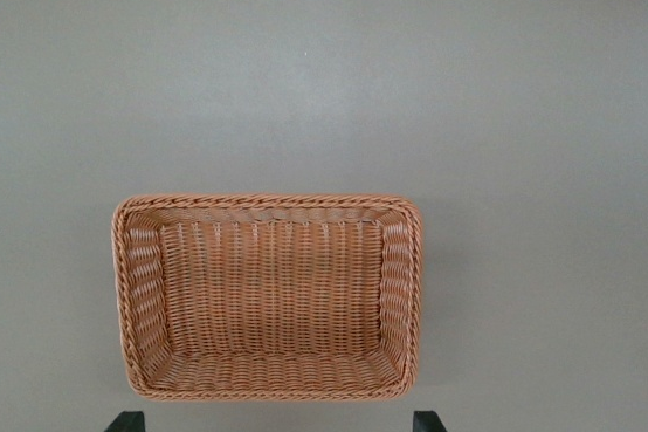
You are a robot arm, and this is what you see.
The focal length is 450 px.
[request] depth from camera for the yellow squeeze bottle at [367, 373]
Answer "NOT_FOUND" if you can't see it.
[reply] NOT_FOUND
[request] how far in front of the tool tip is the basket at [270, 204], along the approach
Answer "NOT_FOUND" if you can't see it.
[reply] 33.8 cm
